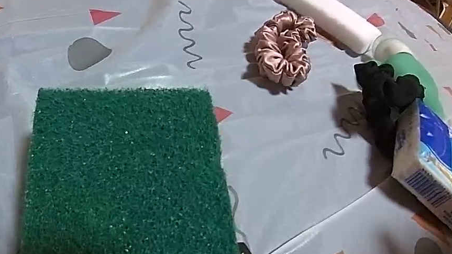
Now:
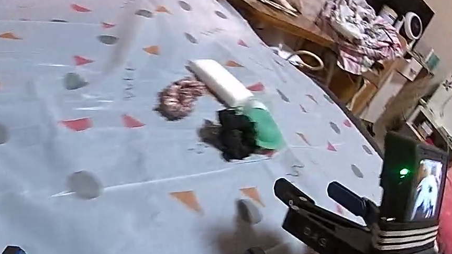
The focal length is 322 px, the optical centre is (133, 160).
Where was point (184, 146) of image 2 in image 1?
[314, 149]
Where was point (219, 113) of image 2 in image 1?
[357, 71]
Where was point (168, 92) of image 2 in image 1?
[261, 41]
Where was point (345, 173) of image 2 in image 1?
out of view
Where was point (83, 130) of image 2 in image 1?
hidden
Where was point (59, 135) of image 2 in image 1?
hidden
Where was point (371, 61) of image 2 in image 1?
out of view
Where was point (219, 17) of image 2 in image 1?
out of view
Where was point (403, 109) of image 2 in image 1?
out of view
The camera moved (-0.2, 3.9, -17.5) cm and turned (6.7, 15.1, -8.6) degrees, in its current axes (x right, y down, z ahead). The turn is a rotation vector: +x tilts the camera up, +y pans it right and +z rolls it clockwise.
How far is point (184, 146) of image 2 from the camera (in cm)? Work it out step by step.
Same point in image 1: (314, 149)
Lens distortion: too large to triangulate
Depth: about 35.3 cm
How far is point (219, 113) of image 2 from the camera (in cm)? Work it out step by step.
Same point in image 1: (357, 71)
Lens distortion: too large to triangulate
Depth: about 37.2 cm
